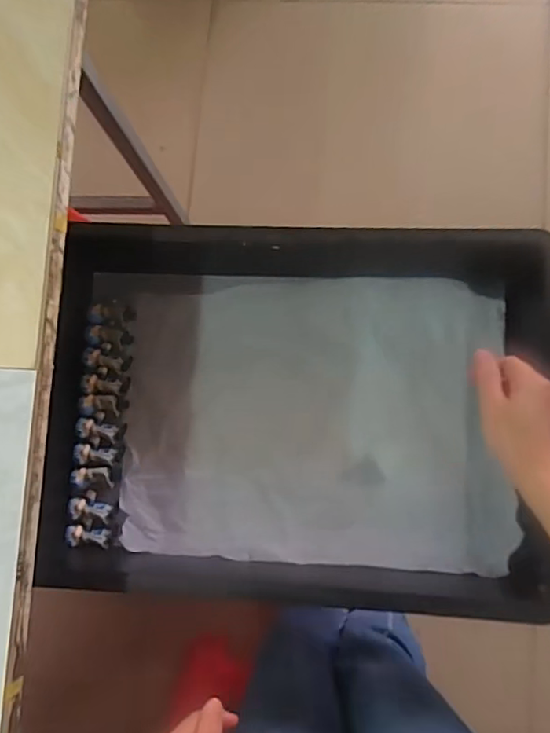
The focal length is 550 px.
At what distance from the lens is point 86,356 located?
724 millimetres

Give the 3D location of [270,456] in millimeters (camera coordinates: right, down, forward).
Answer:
(-6, 113, 701)

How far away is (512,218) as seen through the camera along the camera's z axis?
1229 millimetres

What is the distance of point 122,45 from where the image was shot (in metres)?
1.377

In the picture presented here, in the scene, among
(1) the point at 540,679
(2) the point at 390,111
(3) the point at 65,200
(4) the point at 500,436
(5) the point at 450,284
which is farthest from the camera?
(2) the point at 390,111

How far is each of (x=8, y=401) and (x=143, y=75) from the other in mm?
1184

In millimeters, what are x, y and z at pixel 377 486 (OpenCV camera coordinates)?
(129, 151, 695)

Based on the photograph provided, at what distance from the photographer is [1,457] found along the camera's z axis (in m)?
0.458

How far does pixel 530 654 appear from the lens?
112.2cm

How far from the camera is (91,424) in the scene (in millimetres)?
713

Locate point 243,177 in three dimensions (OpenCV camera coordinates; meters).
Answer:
(-0.076, -0.448, 1.312)

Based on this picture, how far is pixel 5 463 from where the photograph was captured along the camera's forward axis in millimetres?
458

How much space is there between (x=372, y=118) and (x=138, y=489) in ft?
3.337

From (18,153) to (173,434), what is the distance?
14.82 inches

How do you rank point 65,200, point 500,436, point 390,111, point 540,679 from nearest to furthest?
point 500,436 → point 65,200 → point 540,679 → point 390,111

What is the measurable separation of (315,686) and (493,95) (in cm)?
125.9

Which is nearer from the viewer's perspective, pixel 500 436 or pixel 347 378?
pixel 500 436

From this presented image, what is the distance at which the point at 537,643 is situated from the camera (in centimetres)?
111.3

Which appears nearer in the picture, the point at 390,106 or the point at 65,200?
the point at 65,200

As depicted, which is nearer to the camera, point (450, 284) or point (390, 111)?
point (450, 284)

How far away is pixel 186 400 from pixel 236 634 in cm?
55.6

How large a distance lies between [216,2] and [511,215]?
35.44 inches

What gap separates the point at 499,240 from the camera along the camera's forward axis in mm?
616
